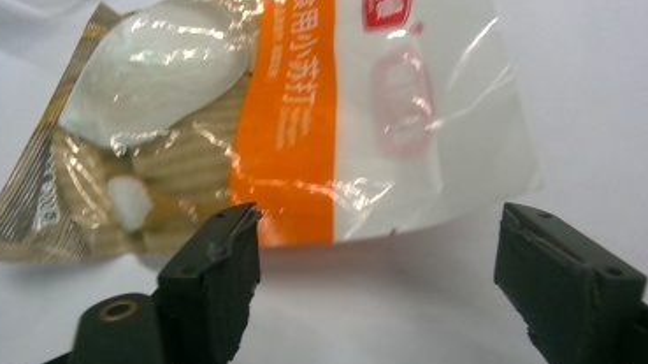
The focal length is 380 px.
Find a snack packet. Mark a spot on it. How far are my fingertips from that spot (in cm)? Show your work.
Where the fingertips would meet: at (375, 229), depth ≈ 11.2 cm
Snack packet: at (322, 106), depth ≈ 14.2 cm
Ahead = object depth − fingertip depth = 14.2 − 11.2 = 3.0 cm
Right of the fingertips ≈ -1.7 cm
Down from the fingertips ≈ -4.4 cm
Total distance = √(ahead² + right² + down²) = √(3.0² + (-1.7)² + (-4.4)²) = 5.6 cm
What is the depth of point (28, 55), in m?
0.23
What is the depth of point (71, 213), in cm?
15.5
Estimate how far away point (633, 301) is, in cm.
6.5
